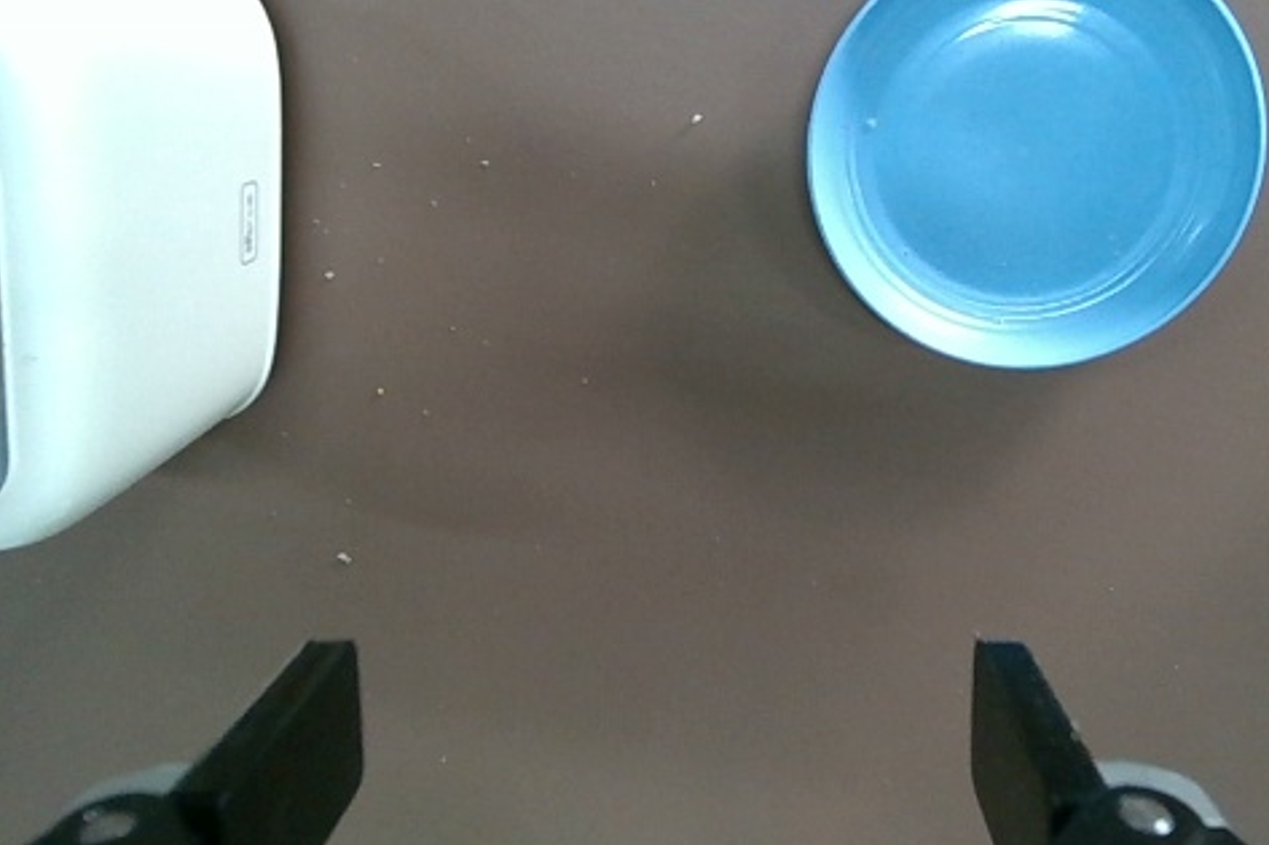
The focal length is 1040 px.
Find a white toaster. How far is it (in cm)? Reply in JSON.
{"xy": [73, 71], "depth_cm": 34.7}
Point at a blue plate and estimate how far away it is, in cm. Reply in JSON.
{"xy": [1039, 135], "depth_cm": 47.2}
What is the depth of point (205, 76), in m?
0.418
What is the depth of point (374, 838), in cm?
60.7
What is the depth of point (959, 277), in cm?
48.8
